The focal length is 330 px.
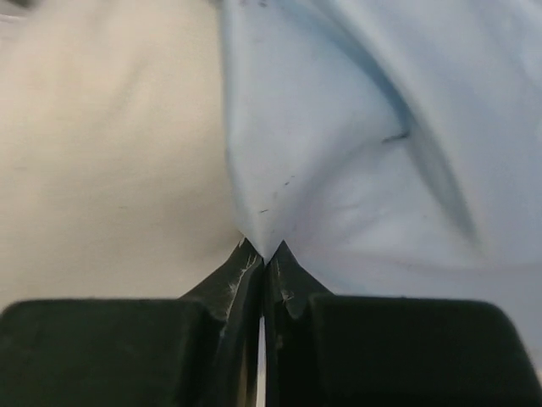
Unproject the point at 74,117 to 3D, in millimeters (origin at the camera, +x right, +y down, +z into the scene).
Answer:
(-105, -45, 178)

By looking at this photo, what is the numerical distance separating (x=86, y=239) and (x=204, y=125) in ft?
0.292

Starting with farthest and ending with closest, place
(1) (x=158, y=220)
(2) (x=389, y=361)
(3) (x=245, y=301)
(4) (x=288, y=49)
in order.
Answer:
(1) (x=158, y=220) → (4) (x=288, y=49) → (3) (x=245, y=301) → (2) (x=389, y=361)

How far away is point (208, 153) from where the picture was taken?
18.2 cm

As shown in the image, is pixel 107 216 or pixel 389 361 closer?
pixel 389 361

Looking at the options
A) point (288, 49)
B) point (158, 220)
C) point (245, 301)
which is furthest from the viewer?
point (158, 220)

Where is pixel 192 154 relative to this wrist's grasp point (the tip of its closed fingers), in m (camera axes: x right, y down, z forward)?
(-0.039, -0.044, 0.032)

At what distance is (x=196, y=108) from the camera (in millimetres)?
181

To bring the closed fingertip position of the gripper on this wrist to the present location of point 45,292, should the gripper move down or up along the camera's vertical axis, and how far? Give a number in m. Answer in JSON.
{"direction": "down", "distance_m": 0.031}

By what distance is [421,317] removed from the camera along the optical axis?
32mm

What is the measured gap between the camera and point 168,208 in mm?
183

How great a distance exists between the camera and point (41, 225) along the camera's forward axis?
17.8 centimetres

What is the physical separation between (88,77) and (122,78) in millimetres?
18

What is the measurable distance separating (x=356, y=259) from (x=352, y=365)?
15.2cm

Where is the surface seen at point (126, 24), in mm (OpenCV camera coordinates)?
(-78, -97, 180)

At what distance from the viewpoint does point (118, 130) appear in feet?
0.586

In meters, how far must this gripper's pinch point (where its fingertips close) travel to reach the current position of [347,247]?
0.051

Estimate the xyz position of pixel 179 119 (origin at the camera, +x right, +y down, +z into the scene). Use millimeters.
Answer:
(-48, -44, 181)

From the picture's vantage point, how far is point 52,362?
2.9cm

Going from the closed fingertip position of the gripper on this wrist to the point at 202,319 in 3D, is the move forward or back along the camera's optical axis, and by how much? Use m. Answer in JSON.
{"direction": "back", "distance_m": 0.113}

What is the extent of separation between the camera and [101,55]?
0.178 meters

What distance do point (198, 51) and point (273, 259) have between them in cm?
13.2

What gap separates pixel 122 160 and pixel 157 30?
7.4 cm

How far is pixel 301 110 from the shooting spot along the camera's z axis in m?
0.158

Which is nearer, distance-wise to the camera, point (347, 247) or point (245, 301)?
point (245, 301)

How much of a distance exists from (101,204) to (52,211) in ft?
0.085

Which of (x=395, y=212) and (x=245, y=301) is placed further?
(x=395, y=212)
